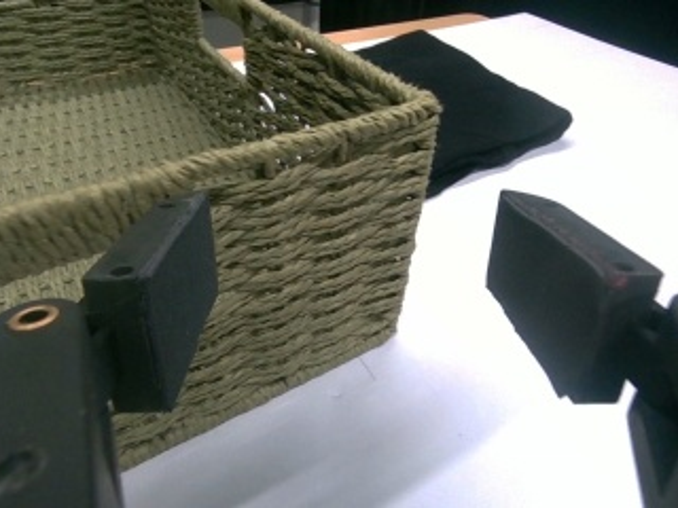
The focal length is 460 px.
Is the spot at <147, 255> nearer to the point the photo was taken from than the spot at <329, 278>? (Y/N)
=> Y.
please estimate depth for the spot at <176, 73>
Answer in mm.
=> 396 millimetres.
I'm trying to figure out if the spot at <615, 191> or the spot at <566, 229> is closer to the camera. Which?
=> The spot at <566, 229>.
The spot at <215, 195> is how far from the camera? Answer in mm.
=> 122 millimetres.
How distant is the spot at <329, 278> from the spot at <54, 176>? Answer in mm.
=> 231 millimetres.
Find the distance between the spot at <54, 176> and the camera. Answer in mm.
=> 298 millimetres.
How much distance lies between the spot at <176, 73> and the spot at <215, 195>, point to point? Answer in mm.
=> 327 millimetres.
